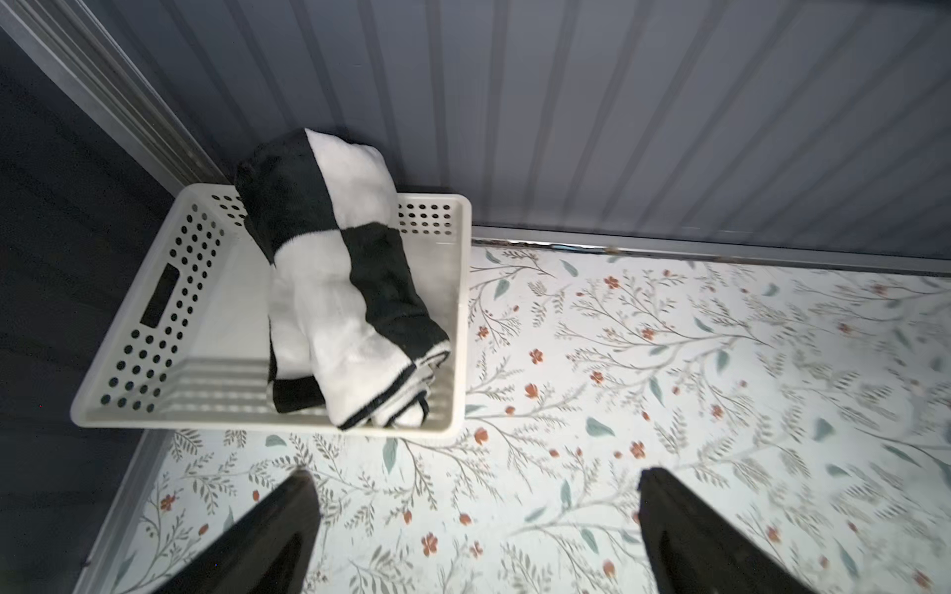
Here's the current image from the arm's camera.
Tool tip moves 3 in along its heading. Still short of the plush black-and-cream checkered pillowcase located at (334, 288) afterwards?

Yes.

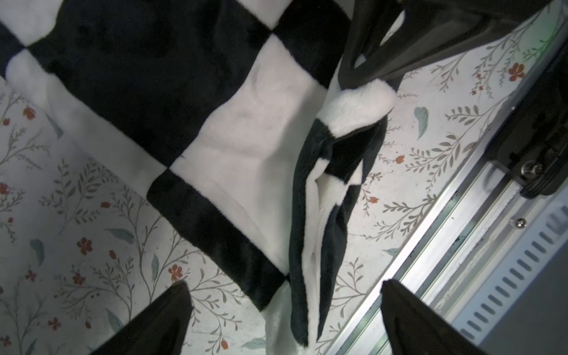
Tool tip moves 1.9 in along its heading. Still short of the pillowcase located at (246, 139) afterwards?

Yes.

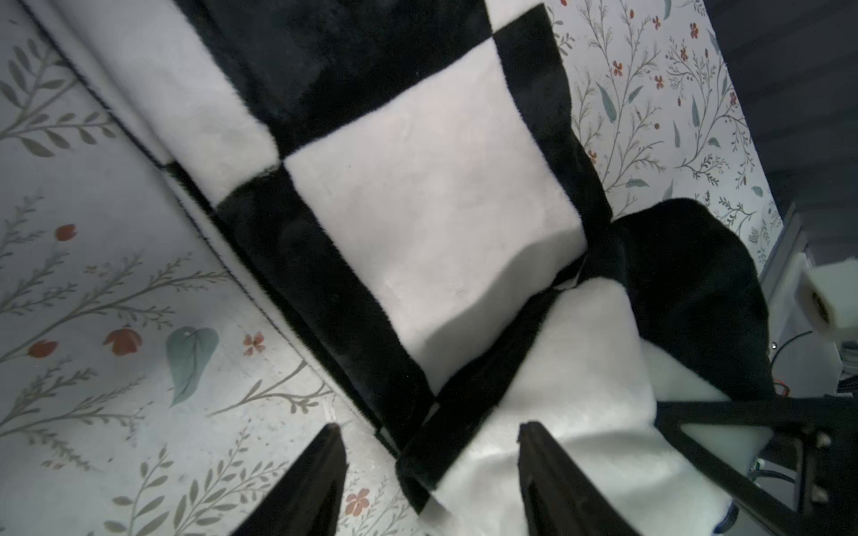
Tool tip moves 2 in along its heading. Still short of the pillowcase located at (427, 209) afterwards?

Yes.

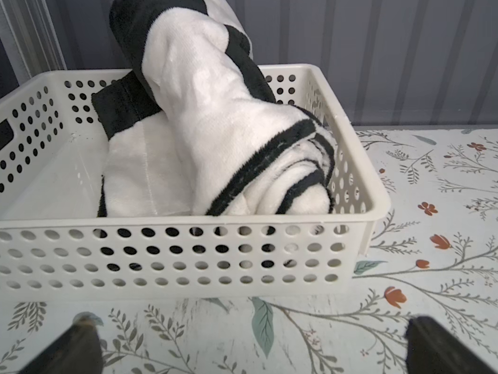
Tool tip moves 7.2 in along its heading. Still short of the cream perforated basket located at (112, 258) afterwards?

No.

